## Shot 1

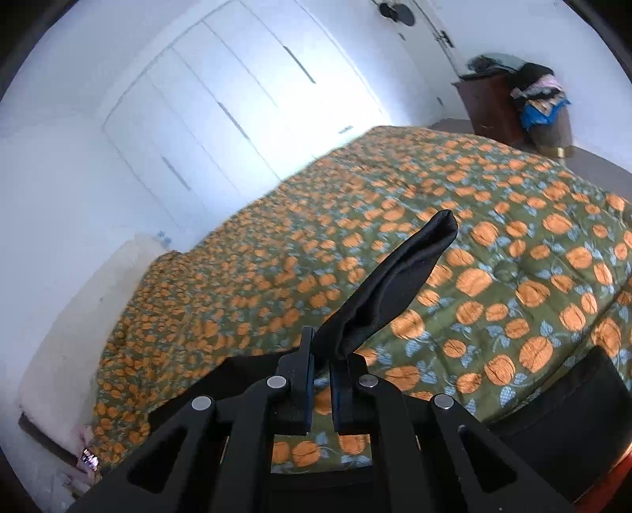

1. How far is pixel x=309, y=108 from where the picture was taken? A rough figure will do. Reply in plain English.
The camera is 71 in from pixel x=309, y=108.
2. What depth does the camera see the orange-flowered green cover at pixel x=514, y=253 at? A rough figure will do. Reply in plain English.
Roughly 11 in.
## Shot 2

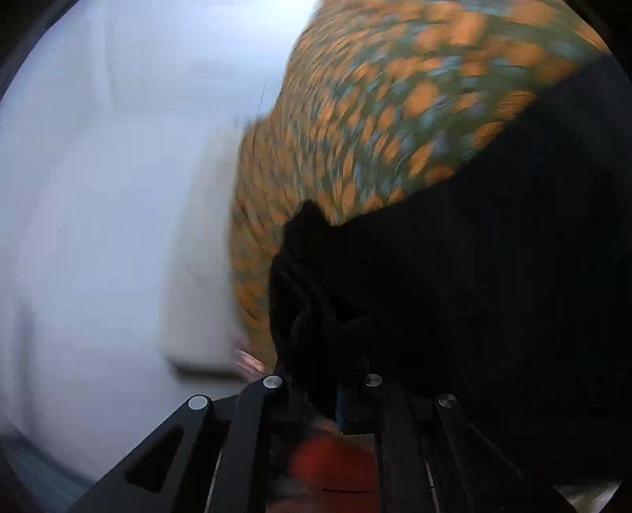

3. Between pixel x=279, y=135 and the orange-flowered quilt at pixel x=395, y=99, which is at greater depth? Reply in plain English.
Pixel x=279, y=135 is more distant.
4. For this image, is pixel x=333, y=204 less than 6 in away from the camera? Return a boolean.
False
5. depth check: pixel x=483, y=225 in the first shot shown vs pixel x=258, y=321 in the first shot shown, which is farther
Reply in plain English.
My answer is pixel x=258, y=321 in the first shot shown.
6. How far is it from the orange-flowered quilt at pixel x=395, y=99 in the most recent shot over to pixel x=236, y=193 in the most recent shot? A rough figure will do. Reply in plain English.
41 in or so.
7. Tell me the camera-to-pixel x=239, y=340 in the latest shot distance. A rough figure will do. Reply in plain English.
I'd estimate 43 in.
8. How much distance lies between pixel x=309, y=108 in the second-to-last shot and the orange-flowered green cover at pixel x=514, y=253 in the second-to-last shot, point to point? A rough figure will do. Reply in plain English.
About 84 in, straight-line.
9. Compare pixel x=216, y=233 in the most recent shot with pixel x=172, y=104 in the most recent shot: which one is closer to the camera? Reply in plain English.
I'd say pixel x=216, y=233 in the most recent shot.
